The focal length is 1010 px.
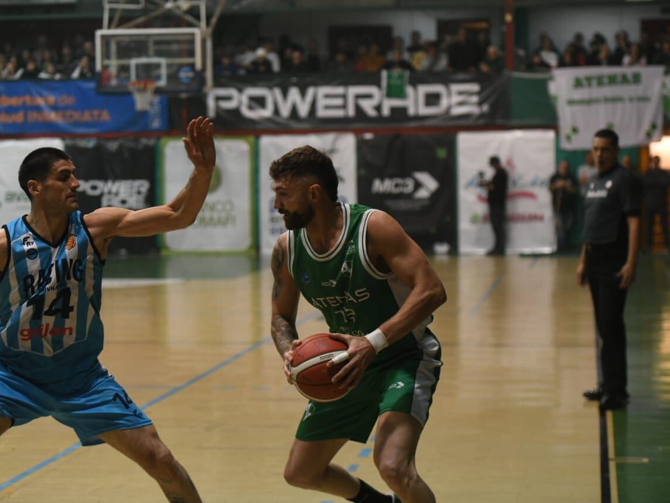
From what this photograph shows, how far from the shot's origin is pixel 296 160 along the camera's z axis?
4.10 metres

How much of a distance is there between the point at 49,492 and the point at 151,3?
19.8 meters

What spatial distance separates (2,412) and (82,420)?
33cm

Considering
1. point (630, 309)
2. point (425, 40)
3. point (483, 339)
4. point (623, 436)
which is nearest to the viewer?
point (623, 436)

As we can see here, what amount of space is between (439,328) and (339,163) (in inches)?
432

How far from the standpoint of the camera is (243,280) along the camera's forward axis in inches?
654

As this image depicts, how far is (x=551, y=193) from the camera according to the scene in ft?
68.7

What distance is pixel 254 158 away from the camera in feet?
72.1

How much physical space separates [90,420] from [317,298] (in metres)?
1.09

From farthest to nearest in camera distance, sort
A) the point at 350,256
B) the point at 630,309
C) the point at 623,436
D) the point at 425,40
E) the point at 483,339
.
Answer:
the point at 425,40 → the point at 630,309 → the point at 483,339 → the point at 623,436 → the point at 350,256

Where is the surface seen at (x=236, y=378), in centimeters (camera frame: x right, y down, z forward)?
(-85, 109, 868)

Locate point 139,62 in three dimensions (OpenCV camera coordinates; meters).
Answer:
(-3.81, -3.68, 19.67)

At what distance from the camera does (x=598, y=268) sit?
24.2ft

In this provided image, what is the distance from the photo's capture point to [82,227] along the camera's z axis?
4.42 m

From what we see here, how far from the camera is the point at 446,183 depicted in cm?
2159

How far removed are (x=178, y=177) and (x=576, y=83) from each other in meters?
8.70

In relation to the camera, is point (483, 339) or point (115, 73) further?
point (115, 73)

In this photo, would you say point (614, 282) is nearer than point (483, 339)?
Yes

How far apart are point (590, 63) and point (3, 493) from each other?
1927 cm

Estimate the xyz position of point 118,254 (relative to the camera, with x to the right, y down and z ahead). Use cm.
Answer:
(-480, 7, 2242)

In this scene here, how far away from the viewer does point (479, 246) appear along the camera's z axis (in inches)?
844

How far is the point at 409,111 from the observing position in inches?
862

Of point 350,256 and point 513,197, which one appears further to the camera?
point 513,197
